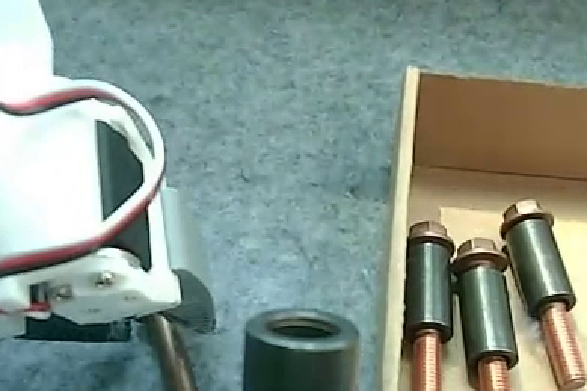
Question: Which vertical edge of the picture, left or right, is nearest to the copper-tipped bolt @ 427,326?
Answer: right

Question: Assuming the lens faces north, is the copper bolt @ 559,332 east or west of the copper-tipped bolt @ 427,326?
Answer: east

